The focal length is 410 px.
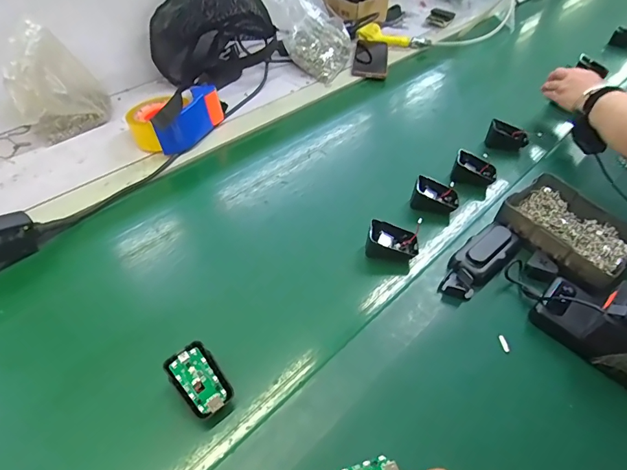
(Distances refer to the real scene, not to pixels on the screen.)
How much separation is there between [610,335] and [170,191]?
26.76 inches

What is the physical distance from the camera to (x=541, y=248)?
55.1 centimetres

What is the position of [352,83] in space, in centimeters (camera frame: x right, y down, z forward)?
(8.8, -33.8, 91.4)

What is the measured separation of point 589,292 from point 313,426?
38.6 cm

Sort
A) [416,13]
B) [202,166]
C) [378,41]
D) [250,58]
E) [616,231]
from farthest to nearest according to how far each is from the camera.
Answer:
[416,13] → [378,41] → [250,58] → [202,166] → [616,231]

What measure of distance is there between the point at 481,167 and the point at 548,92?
24.5 centimetres

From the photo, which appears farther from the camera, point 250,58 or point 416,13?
point 416,13

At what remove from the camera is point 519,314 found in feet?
1.657

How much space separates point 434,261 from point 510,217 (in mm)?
123

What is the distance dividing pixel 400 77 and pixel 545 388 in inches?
33.41

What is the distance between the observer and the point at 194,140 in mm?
691

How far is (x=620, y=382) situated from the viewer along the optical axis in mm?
443

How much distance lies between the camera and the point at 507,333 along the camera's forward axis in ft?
1.573

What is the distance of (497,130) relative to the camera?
0.732 meters

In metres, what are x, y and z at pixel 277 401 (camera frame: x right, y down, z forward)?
(-0.037, 0.170, 0.419)

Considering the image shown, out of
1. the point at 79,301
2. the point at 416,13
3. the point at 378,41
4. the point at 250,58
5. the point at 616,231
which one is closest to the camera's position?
the point at 616,231

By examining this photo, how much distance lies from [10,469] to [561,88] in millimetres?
1014

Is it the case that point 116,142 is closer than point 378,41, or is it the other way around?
point 116,142

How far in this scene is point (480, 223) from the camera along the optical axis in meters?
0.599

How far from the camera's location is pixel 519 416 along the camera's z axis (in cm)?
42.6

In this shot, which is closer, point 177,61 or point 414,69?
point 177,61

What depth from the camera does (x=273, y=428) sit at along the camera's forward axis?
0.391m

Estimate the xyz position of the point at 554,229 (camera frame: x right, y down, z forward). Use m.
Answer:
(0.344, -0.008, 0.584)
